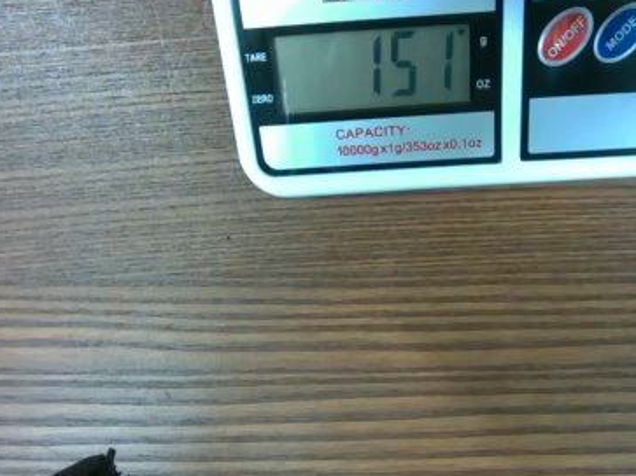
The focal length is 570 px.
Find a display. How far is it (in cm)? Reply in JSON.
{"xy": [356, 70], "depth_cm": 15.0}
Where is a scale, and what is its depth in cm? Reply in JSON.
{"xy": [419, 81], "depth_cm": 15.1}
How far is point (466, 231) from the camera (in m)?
0.182
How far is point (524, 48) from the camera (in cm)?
14.7
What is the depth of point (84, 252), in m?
0.187
